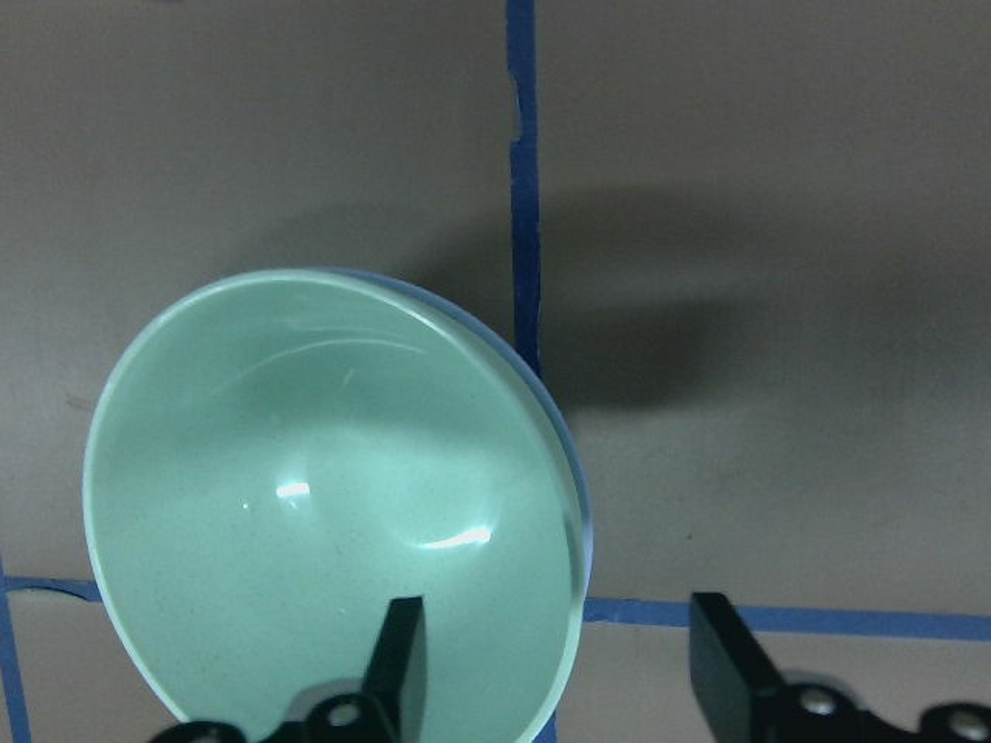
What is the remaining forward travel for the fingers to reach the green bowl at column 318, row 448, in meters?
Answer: The along-axis distance from the fingertips to the green bowl at column 318, row 448 works out to 0.110 m.
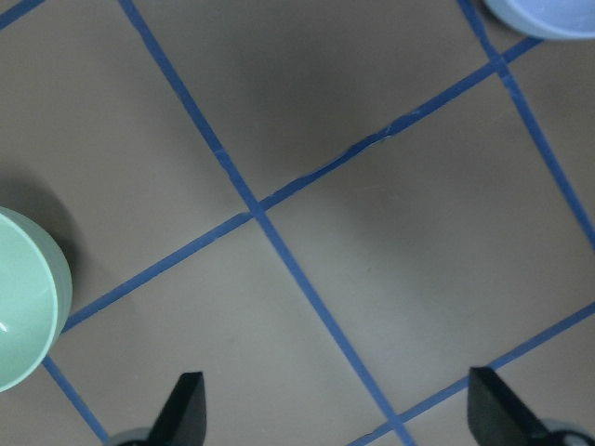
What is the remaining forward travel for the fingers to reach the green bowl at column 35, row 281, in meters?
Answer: The along-axis distance from the fingertips to the green bowl at column 35, row 281 works out to 0.208 m.
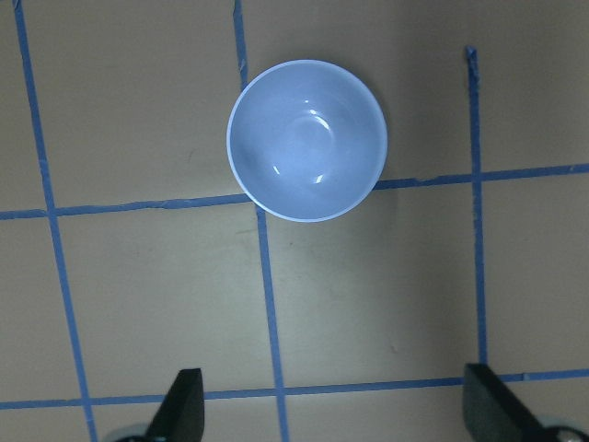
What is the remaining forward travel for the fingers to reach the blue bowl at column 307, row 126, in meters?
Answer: The along-axis distance from the fingertips to the blue bowl at column 307, row 126 works out to 0.308 m.
